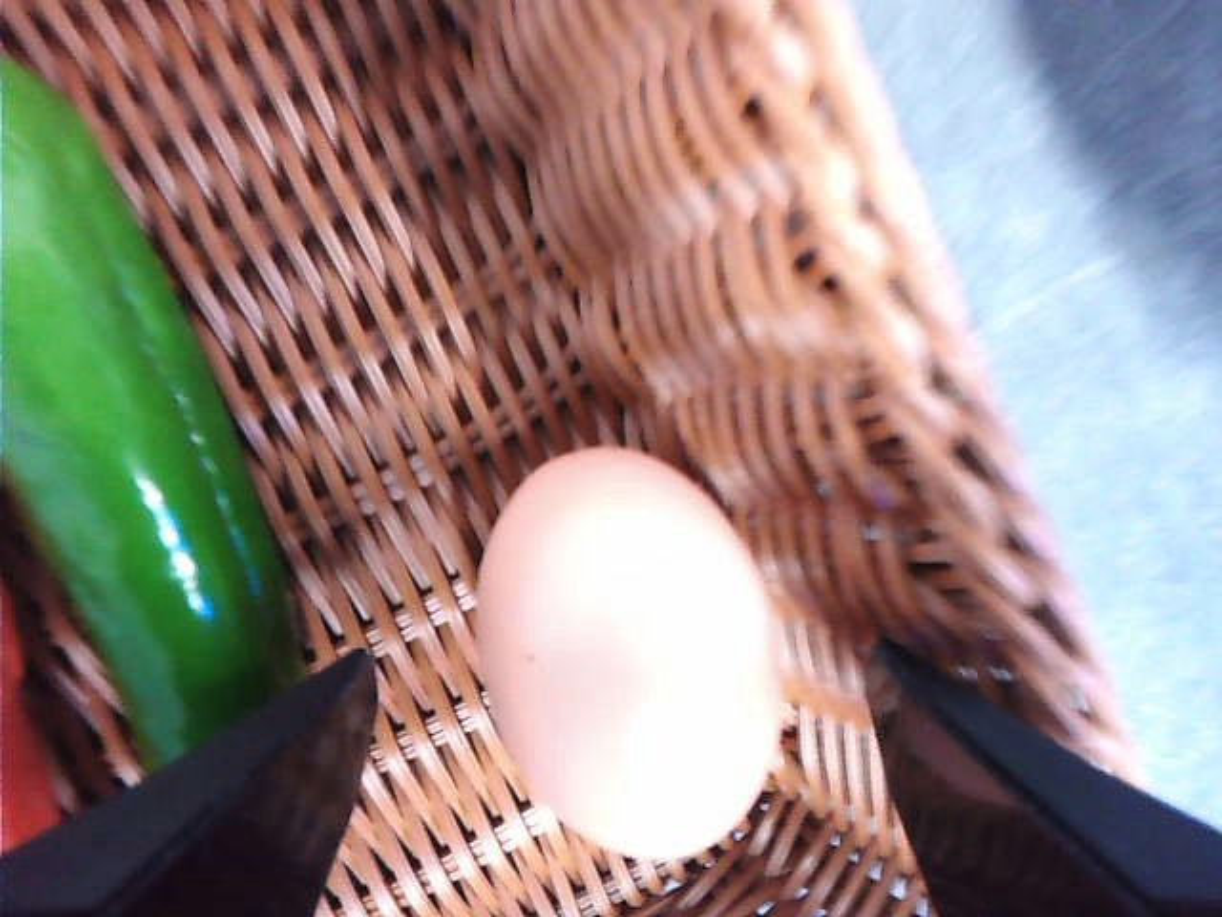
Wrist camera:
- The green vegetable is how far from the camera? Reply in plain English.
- 110 millimetres, roughly.
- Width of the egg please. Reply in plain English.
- Something like 45 millimetres.
